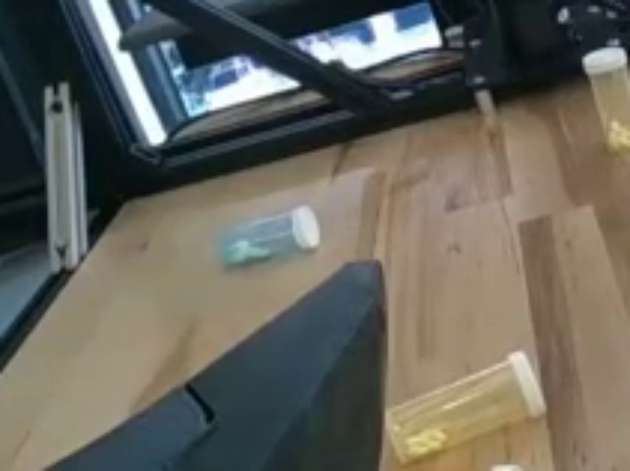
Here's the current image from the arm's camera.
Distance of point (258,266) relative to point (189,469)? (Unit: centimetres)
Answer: 55.1
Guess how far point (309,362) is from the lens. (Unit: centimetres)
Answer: 8.1
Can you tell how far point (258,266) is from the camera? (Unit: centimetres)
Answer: 61.6
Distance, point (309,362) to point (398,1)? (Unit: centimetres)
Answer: 102.8
